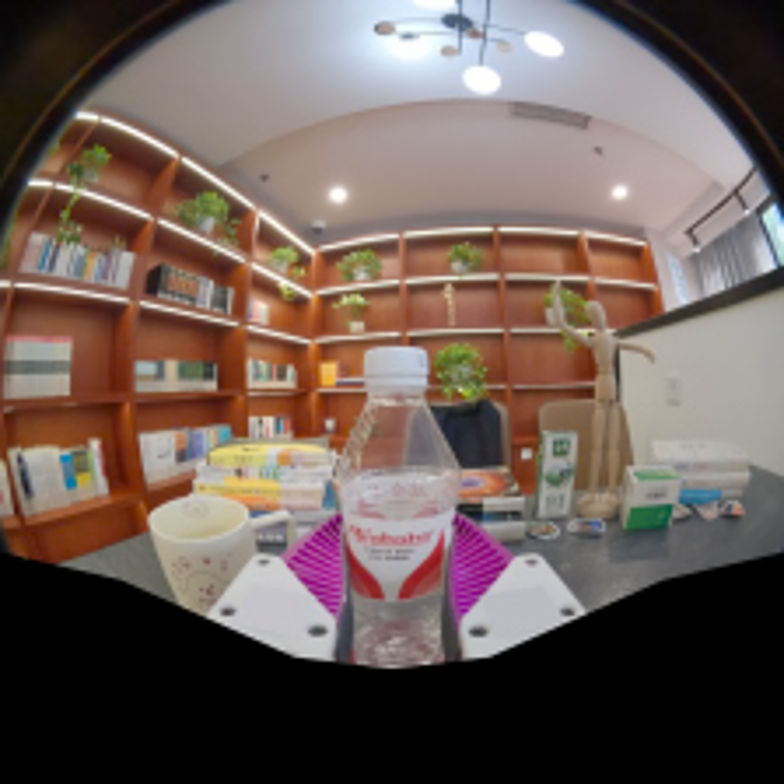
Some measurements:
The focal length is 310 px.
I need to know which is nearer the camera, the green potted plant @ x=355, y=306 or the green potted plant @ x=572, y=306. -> The green potted plant @ x=572, y=306.
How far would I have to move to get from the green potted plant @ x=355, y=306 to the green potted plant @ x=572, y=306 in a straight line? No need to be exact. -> Roughly 172 cm.
